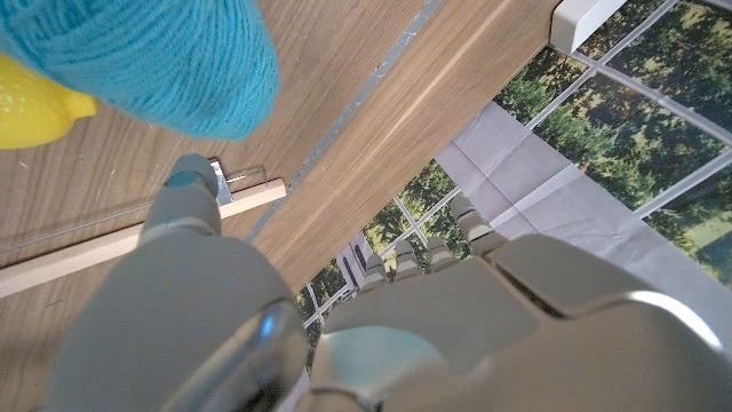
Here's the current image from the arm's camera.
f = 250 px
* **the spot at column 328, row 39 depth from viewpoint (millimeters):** 265
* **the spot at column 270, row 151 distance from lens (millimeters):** 329
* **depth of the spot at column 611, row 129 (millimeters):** 391
